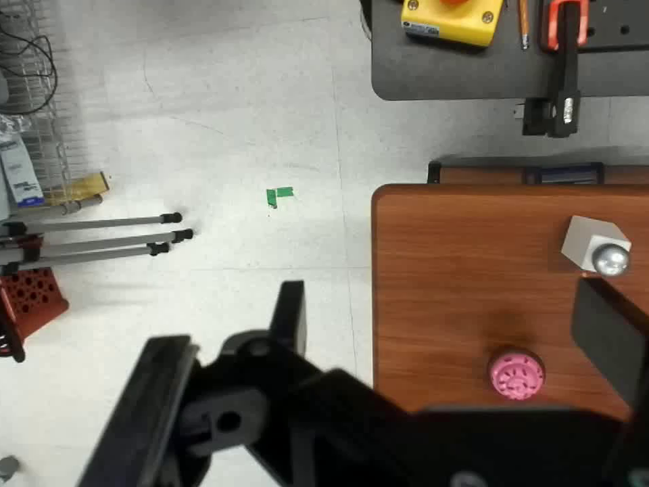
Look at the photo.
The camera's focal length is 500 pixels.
<question>How far is the spot at x=203, y=445 from me, looking through this camera?</question>
<answer>113 mm.</answer>
<question>How far is the spot at x=113, y=304 from me, looking through this camera?</question>
<answer>1522 mm.</answer>
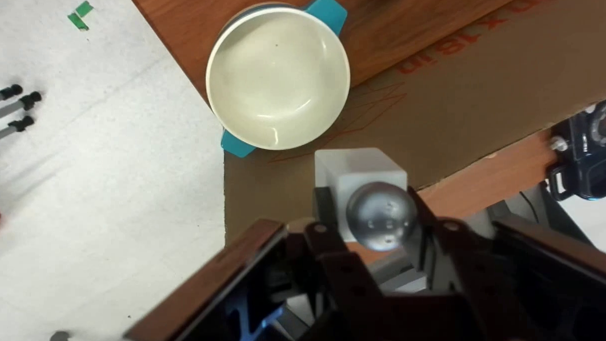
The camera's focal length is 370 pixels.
<question>How far is the spot at x=513, y=268 from me, looking through this camera?</question>
<answer>116 mm.</answer>
<question>How far is the spot at x=95, y=284 from me, looking through this camera?</question>
<answer>1495 mm.</answer>
